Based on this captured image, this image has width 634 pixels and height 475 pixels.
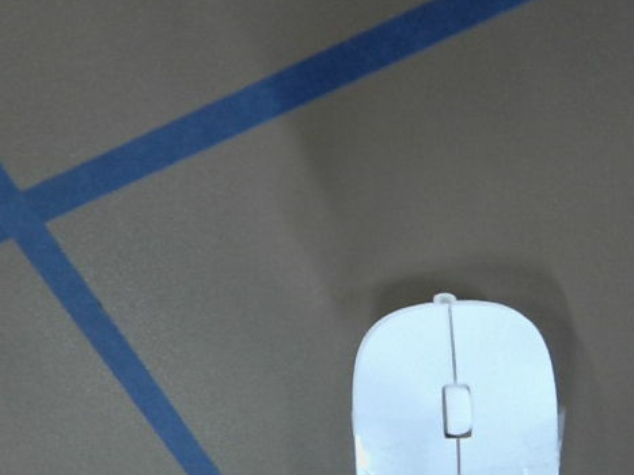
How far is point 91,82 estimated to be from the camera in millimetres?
160

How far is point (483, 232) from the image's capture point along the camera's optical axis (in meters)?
0.174

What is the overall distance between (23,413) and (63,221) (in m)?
0.070

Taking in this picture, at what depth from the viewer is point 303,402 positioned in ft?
0.660

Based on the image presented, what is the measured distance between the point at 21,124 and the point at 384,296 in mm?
107

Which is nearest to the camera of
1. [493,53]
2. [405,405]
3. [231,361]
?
[493,53]

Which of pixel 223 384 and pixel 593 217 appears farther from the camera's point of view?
pixel 223 384

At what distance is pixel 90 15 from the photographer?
154 mm

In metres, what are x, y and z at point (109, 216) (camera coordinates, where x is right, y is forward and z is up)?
(-0.056, 0.175, 0.006)

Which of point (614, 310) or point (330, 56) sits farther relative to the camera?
point (614, 310)

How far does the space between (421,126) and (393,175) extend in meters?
0.015

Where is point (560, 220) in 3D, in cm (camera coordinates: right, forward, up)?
(6.7, 17.1, 0.5)

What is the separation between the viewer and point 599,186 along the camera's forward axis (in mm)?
167

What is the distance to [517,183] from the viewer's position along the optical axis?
0.549 ft

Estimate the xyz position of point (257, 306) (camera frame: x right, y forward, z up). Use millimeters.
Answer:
(-17, 186, -20)

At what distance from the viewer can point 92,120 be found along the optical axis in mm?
165

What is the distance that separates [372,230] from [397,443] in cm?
6.0

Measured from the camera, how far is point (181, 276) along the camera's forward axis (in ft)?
0.600

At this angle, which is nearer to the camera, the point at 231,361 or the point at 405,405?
the point at 405,405

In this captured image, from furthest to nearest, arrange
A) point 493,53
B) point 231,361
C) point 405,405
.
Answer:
1. point 231,361
2. point 405,405
3. point 493,53

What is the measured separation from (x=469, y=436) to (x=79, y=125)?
13.4cm

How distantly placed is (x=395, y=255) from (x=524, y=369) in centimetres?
4.7

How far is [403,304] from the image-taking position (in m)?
0.184
